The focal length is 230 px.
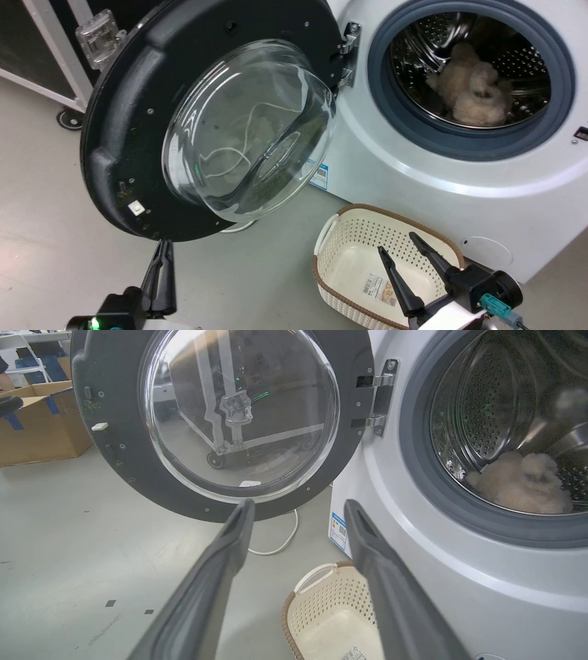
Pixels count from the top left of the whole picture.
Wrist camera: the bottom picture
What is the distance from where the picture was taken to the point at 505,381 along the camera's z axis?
1.735ft

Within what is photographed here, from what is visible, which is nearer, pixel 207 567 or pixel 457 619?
pixel 207 567

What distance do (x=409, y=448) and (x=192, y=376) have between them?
37.8cm

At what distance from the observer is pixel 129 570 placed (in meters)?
0.68

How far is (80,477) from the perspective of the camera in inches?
45.87

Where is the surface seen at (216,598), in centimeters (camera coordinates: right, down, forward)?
(-2.3, 3.2, 6.8)

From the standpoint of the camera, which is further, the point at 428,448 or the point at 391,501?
the point at 391,501

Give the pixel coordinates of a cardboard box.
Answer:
(41,422)

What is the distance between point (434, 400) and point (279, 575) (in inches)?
22.34

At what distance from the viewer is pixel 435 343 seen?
0.33m

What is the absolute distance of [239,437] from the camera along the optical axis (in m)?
0.35

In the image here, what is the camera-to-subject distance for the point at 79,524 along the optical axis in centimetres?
85.0

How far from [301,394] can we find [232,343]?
109mm

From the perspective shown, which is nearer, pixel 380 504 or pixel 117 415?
pixel 117 415

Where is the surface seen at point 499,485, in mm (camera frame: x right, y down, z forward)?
(435, -17, 454)

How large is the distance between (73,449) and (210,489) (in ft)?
5.04

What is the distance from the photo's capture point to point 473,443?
24.78 inches

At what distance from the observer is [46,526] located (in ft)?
2.77
